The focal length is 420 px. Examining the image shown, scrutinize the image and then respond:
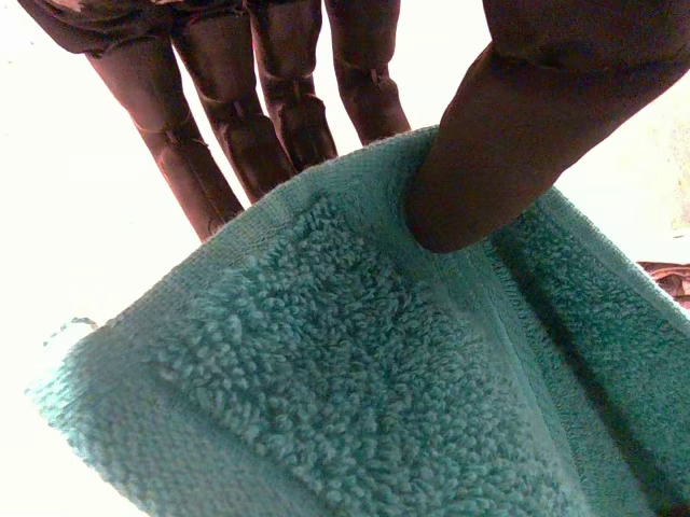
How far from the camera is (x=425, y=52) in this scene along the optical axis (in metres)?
0.848

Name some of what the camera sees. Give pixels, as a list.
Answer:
- towel (356, 388)

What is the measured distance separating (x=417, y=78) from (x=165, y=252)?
0.584 metres

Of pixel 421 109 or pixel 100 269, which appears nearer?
pixel 100 269

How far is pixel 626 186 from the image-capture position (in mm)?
1075

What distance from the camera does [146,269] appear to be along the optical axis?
2.107 ft

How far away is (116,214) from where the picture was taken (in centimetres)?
63.8

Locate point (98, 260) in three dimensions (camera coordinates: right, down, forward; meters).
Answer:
(-0.365, -0.003, 0.621)

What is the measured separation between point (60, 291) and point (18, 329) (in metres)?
0.069

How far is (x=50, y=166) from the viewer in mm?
613

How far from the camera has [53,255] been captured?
1.967 feet

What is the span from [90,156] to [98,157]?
0.011 metres

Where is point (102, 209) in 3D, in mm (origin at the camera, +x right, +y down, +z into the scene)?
(-365, -79, 631)

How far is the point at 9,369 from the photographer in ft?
1.849

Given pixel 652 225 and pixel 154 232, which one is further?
pixel 652 225

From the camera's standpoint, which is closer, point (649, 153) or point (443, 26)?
point (443, 26)

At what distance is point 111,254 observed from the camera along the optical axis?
0.628m

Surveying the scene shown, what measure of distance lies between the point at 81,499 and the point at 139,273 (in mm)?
319
